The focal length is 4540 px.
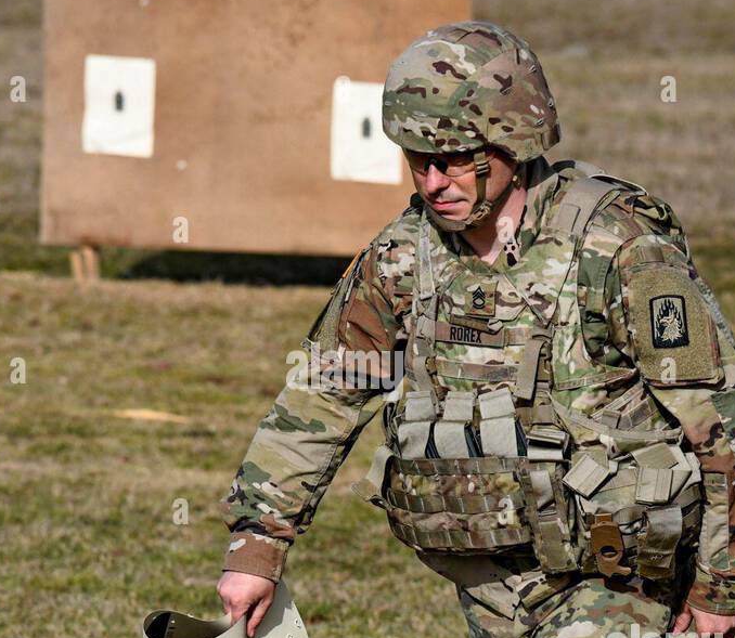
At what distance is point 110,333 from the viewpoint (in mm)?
30779

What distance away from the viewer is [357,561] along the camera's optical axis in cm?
2142

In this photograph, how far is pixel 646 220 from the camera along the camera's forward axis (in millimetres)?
10683

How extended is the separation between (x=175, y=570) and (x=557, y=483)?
10406 mm

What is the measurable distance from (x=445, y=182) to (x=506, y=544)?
0.87m

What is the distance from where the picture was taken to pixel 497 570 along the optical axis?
36.0 feet

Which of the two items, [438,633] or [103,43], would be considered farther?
[103,43]

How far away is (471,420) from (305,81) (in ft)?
72.3

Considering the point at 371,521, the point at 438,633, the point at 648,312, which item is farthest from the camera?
the point at 371,521

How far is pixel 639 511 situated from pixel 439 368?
76cm

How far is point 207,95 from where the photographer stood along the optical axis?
3317 centimetres

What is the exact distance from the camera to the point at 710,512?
34.1 ft

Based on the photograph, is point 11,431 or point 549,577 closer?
point 549,577

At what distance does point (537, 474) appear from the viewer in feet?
34.9

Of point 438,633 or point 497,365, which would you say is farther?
point 438,633

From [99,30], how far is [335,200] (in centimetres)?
227

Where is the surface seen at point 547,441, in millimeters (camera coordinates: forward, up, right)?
(10756, -291, 428)

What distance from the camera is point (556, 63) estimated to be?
176ft

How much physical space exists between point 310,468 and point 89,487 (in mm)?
12447

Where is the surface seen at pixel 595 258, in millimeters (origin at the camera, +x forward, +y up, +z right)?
(10587, 142, 532)

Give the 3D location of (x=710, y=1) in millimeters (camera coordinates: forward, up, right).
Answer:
(61700, 4310, 4657)

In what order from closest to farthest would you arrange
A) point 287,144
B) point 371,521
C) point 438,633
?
point 438,633, point 371,521, point 287,144

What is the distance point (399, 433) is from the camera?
36.3ft
